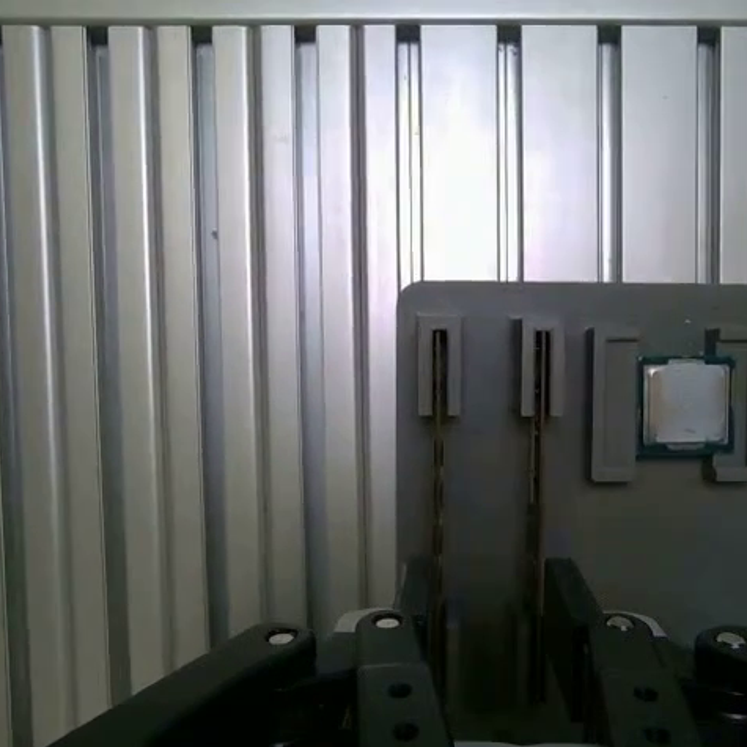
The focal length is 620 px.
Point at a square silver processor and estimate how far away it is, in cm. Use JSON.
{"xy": [688, 392], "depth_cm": 22.6}
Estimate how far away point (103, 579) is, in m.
0.24
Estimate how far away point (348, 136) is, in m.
0.24
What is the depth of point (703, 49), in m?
0.24
